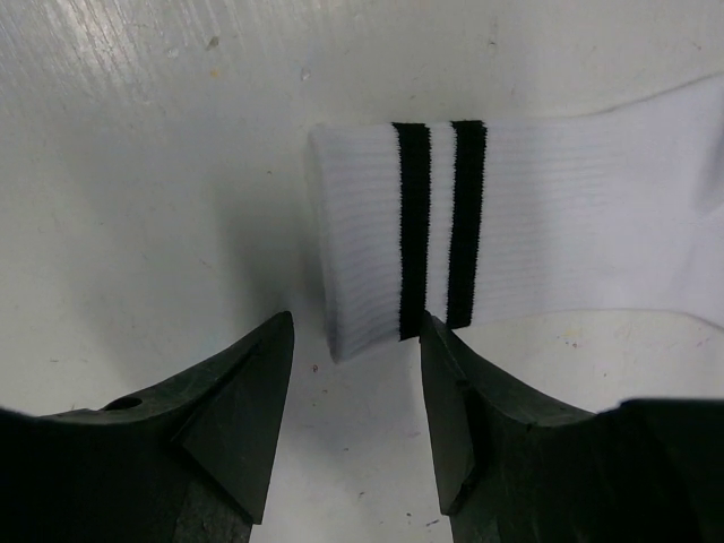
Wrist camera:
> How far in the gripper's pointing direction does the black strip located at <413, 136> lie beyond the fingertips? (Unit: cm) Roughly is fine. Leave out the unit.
3
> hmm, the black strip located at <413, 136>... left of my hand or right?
right
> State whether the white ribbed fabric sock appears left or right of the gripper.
right
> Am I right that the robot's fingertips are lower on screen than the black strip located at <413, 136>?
yes
